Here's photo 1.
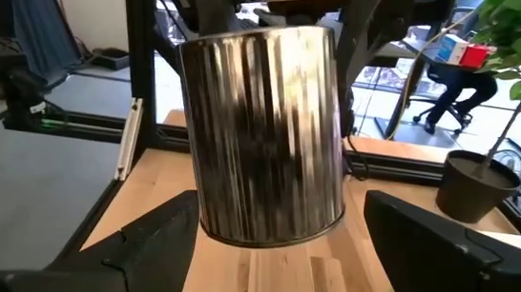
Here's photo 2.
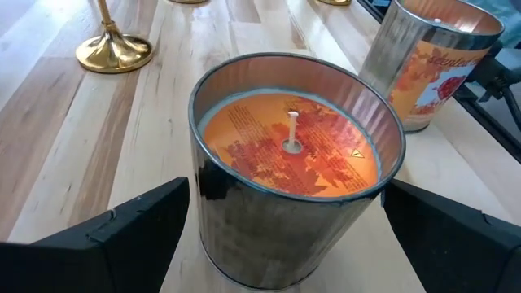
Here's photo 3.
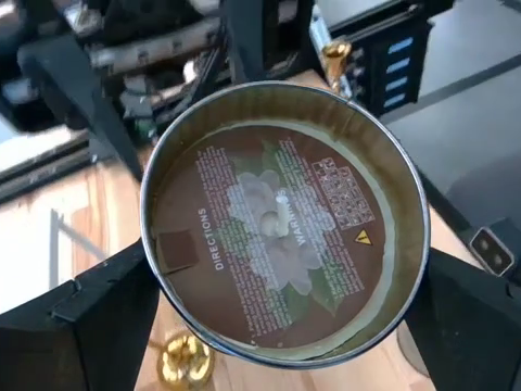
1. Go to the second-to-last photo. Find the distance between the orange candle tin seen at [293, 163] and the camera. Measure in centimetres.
Maybe 10.1 centimetres.
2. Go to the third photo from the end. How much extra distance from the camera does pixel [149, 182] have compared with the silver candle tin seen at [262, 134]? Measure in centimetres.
Pixel [149, 182] sits 42.2 centimetres further back.
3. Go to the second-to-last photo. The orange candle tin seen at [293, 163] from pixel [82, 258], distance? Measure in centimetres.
Somewhere around 7.0 centimetres.
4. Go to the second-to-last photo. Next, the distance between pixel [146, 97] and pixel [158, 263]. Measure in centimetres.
Just about 17.4 centimetres.
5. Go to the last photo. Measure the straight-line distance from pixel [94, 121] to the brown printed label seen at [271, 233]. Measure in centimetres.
Just about 12.2 centimetres.
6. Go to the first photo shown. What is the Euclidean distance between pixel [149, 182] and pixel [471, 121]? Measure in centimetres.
About 358.4 centimetres apart.
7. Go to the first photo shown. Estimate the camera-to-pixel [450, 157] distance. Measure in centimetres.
I'd estimate 58.1 centimetres.
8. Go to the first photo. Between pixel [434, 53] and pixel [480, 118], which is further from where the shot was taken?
Probably pixel [480, 118].
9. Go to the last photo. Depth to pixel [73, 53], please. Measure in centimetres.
About 17.4 centimetres from the camera.
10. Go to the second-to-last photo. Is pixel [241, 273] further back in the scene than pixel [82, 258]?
Yes.
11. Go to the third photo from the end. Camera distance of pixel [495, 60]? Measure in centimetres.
Estimated at 44.5 centimetres.
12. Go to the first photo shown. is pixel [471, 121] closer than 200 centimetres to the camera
No.
